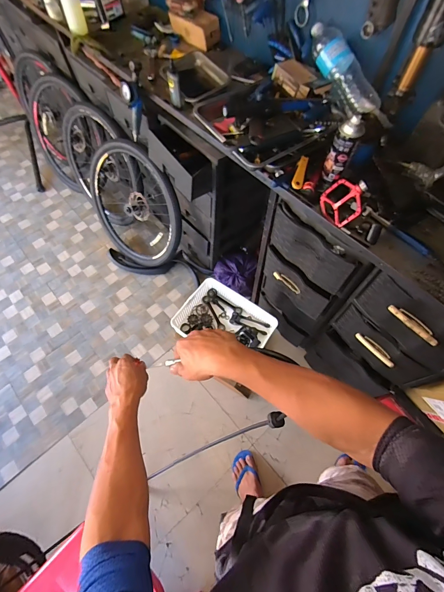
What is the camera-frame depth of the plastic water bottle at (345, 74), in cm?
87.2
